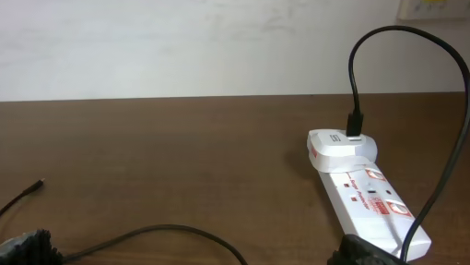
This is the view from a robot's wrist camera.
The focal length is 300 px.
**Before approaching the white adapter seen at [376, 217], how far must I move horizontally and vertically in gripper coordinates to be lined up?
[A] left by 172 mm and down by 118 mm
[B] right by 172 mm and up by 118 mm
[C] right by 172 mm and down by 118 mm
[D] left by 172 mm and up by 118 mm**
[C] right by 172 mm and down by 118 mm

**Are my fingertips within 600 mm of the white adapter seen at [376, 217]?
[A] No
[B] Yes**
[B] Yes

